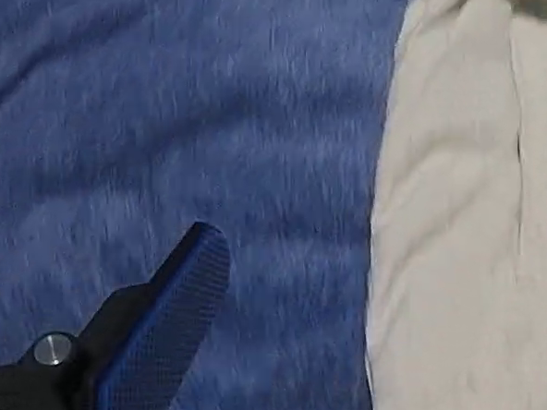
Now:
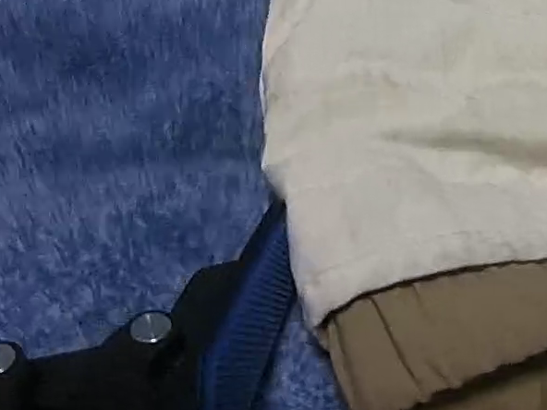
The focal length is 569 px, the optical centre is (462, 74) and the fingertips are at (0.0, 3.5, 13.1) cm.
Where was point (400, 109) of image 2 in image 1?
[478, 405]
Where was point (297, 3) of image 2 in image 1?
[392, 300]
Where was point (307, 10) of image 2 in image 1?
[400, 309]
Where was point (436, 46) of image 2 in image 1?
[506, 338]
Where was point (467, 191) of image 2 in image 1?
out of view
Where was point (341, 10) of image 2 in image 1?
[427, 310]
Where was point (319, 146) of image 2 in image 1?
out of view
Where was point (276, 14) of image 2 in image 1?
[375, 311]
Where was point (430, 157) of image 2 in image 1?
out of view
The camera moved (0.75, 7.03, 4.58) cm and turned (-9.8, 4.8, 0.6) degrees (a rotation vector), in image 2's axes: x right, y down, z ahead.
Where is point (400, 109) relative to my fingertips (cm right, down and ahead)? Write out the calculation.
Match in image 1: (478, 405)
Lens distortion: too large to triangulate
Depth by eye ≈ 14.8 cm
Right of the camera = (x - centre x) × depth / focal length = (400 - 462) × 14.8 / 569 = -1.6 cm
Down from the camera = (y - centre y) × depth / focal length = (109 - 74) × 14.8 / 569 = 0.9 cm
From the fingertips = (right, down, depth) - fingertips = (-1.6, 0.9, 14.8) - (0.0, 3.5, 13.1) = (-1.6, -2.6, 1.7) cm
Between the fingers? no
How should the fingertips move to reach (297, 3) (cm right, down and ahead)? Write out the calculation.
Match in image 1: (392, 300)
Lens distortion: too large to triangulate
Depth by eye ≈ 17.2 cm
Right of the camera = (x - centre x) × depth / focal length = (297 - 462) × 17.2 / 569 = -5.0 cm
Down from the camera = (y - centre y) × depth / focal length = (3 - 74) × 17.2 / 569 = -2.1 cm
From the fingertips = (right, down, depth) - fingertips = (-5.0, -2.1, 17.2) - (0.0, 3.5, 13.1) = (-5.0, -5.6, 4.1) cm
Between the fingers? no
